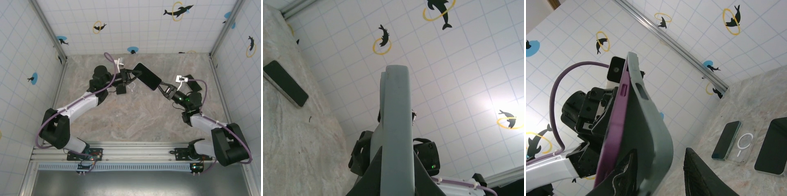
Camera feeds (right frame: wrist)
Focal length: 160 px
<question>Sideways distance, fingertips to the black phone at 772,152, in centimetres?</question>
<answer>Right 25.0 cm</answer>
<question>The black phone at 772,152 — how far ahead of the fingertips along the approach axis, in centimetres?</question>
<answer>Roughly 19.5 cm</answer>
